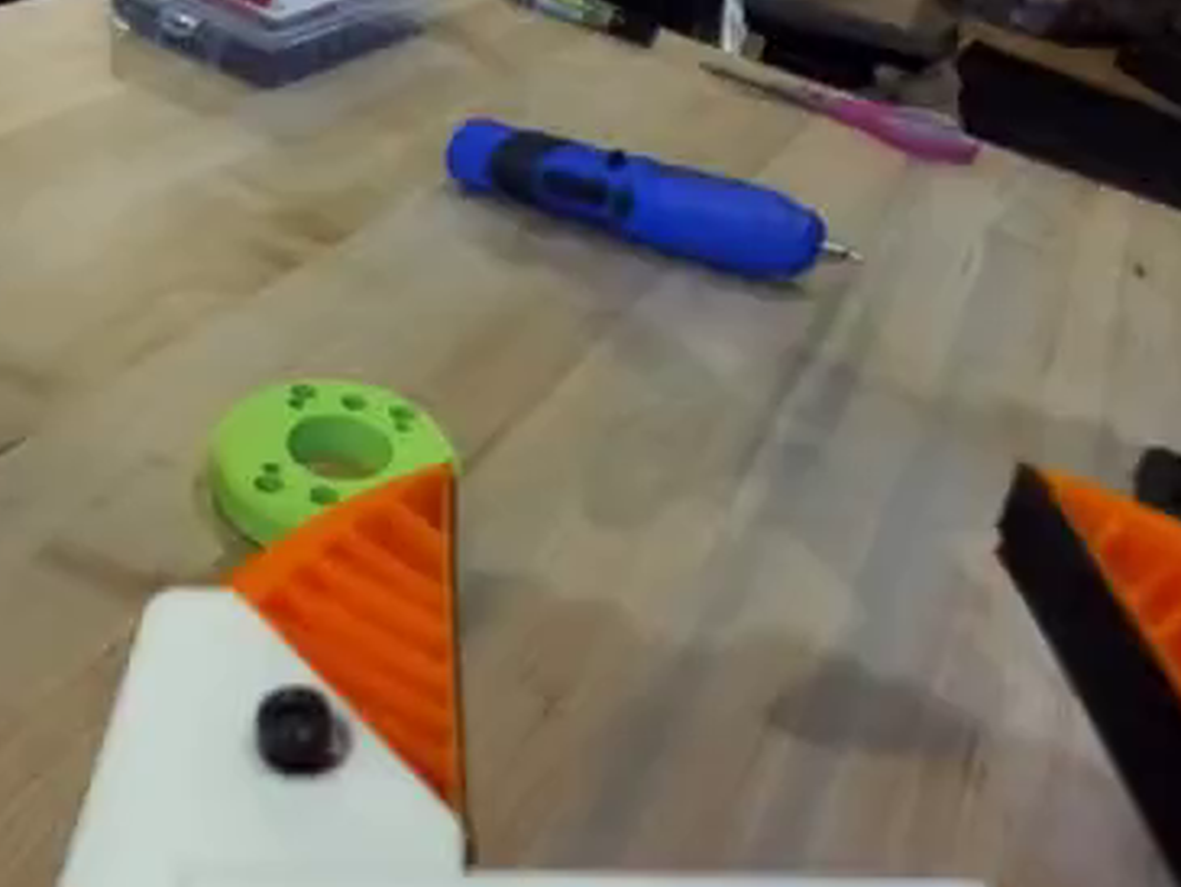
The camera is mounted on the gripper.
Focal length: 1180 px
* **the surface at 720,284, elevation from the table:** 0 millimeters
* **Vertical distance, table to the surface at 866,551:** 0 millimeters
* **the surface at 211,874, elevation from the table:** 174 millimeters
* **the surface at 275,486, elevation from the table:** 16 millimeters
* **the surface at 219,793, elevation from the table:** 172 millimeters
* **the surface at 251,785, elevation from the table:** 172 millimeters
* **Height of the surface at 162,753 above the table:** 170 millimeters
